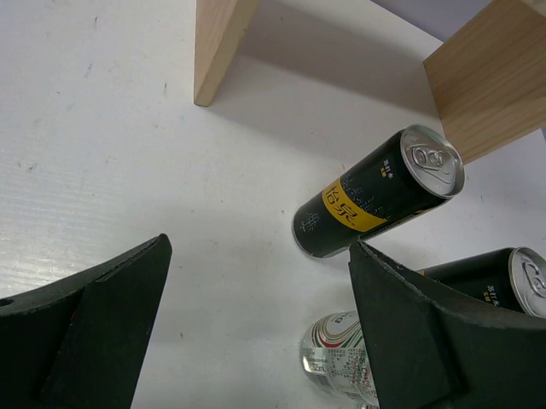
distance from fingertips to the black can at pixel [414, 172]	4.4 in
